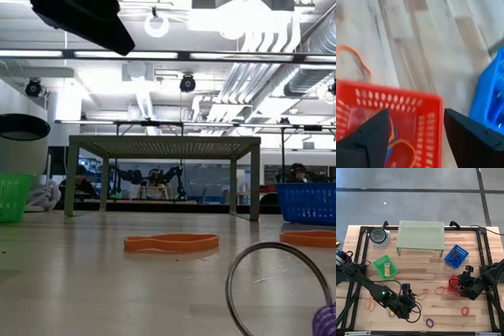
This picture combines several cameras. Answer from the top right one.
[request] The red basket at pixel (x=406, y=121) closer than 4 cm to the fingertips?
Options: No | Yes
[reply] No
